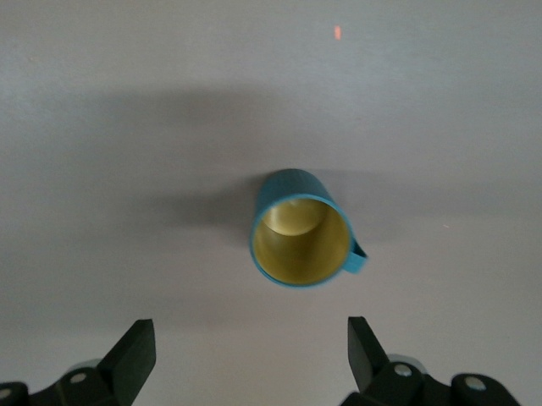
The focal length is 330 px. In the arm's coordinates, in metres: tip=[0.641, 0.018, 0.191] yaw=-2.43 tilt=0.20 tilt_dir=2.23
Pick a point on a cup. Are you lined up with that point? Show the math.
Cup: at (303, 243)
Spot straight below the gripper: (259, 238)
Gap right in the picture: about 0.043 m
Gap up in the picture: about -0.041 m
Picture right, in the arm's axes = (cos(yaw), sin(yaw)) = (cos(-2.43), sin(-2.43)) = (-0.757, -0.653)
Picture up, in the arm's axes = (-sin(yaw), cos(yaw)) = (0.653, -0.757)
Move = gap right * picture right + gap up * picture up = 0.043 * (-0.757, -0.653) + (-0.041) * (0.653, -0.757) = (-0.059, 0.003) m
New position = tip + move = (0.641, 0.018) + (-0.059, 0.003) = (0.582, 0.021) m
Length of the move = sqrt((-0.059)^2 + 0.003^2) = 0.059 m
Lined up (within 0.02 m)? 0.059 >= 0.02, so no
